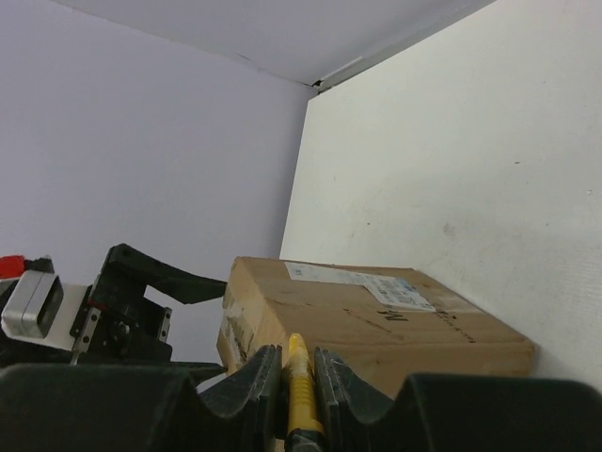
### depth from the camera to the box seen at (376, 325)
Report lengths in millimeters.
In camera coordinates, the box seen at (376, 325) has a depth of 259 mm.

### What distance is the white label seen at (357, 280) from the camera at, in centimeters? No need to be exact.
The white label seen at (357, 280) appears at a camera distance of 35 cm.

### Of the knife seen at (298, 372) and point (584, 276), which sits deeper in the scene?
Ranking the knife seen at (298, 372) and point (584, 276) by depth, the farther comes out as point (584, 276).

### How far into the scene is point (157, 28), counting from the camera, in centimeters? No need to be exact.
Point (157, 28) appears at a camera distance of 69 cm.

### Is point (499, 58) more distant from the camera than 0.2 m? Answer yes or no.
yes

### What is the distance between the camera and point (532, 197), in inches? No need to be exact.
Measured from the camera, point (532, 197) is 13 in away.

